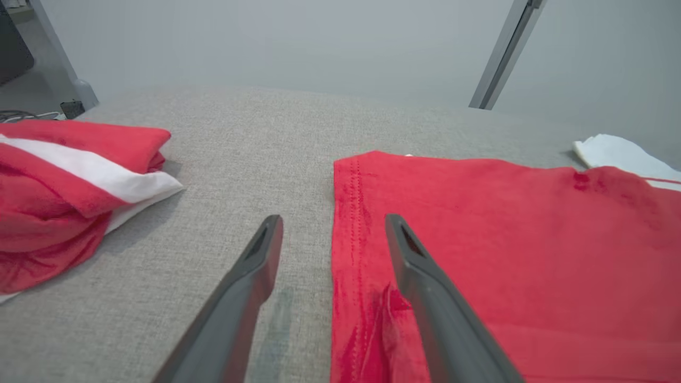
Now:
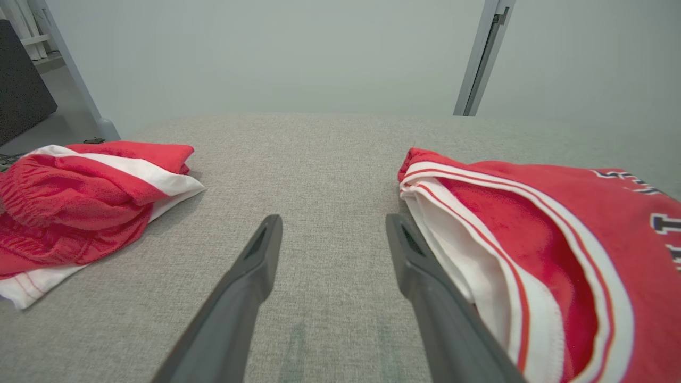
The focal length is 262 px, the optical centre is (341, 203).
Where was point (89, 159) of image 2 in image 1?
[17, 149]
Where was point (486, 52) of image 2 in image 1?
[515, 38]
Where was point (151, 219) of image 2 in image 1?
[108, 230]
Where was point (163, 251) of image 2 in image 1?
[122, 279]
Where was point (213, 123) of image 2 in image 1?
[200, 96]
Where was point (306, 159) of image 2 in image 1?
[314, 154]
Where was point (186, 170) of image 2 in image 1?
[160, 161]
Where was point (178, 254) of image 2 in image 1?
[141, 286]
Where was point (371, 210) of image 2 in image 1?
hidden
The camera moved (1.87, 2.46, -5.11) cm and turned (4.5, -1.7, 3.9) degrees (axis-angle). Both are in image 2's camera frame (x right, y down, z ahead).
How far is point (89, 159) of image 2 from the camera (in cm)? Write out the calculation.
Same point in image 1: (17, 149)
Lens distortion: too large to triangulate
Estimated depth ~ 17.4 cm
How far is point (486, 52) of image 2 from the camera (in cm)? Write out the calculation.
Same point in image 1: (515, 38)
Lens distortion: too large to triangulate
Estimated depth ~ 60.8 cm
